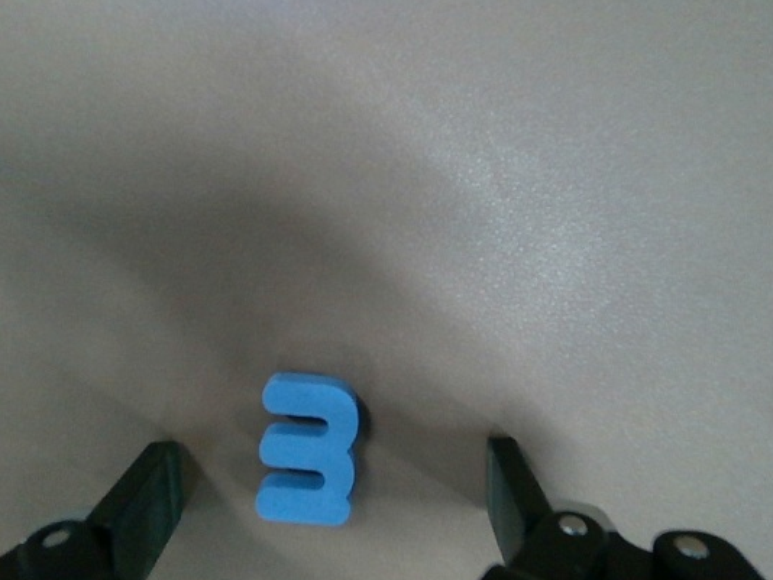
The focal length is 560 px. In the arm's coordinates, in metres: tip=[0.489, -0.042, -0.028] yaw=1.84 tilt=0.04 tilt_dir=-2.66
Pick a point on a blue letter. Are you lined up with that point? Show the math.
Blue letter: pixel (309, 450)
Where the gripper would land: (335, 454)
Offset right in the image ≈ -0.005 m
Offset up in the image ≈ 0.014 m
Image right, in the arm's axes = (cos(yaw), sin(yaw)) = (cos(1.84), sin(1.84)) = (-0.266, 0.964)
Image up, in the arm's axes = (-sin(yaw), cos(yaw)) = (-0.964, -0.266)
Move = offset right · image right + offset up · image up = -0.005 · (-0.266, 0.964) + 0.014 · (-0.964, -0.266) = (-0.012, -0.009) m
New position = tip + move = (0.489, -0.042) + (-0.012, -0.009) = (0.477, -0.051) m
Distance to move = √((-0.012)² + (-0.009)²) = 0.015 m
Lined up (within 0.02 m)? 0.015 < 0.02, so yes
